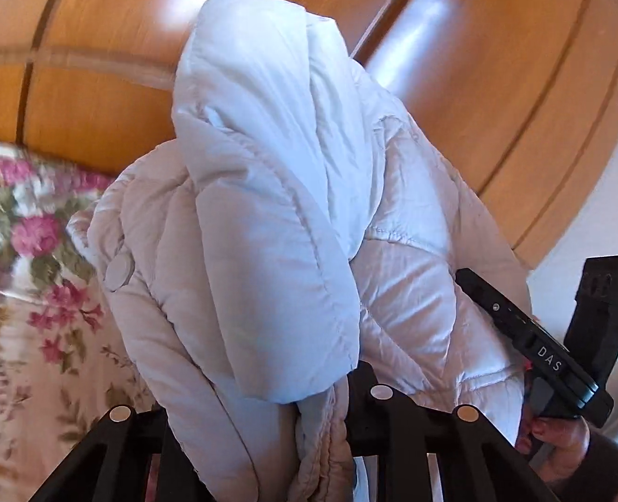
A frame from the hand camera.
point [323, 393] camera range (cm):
7.5
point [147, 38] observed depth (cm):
21.4
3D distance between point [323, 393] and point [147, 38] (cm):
35.4
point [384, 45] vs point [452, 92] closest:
point [384, 45]
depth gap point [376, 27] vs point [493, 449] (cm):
22.4
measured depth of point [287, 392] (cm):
6.7
